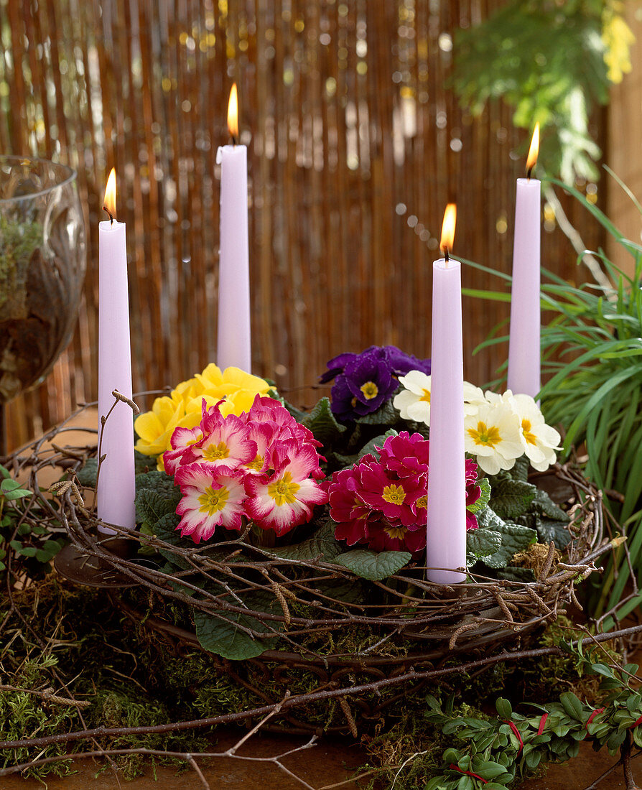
> how wide the pink and white primrose @ x=243, y=462 is? Tell me briefly.
Around 0.089 m, I'd say.
> which is bigger between the pale purple candle @ x=448, y=421 and the burning wick @ x=448, y=230
Answer in a sentence.
The pale purple candle is the larger one.
> What would you say the width of the burning wick @ x=448, y=230 is? Tell me briefly.
Approximately 0.007 m.
> From the camera, how far is the burning wick @ x=448, y=230? Answer in a sentence.
The burning wick @ x=448, y=230 sits about 0.736 m away.
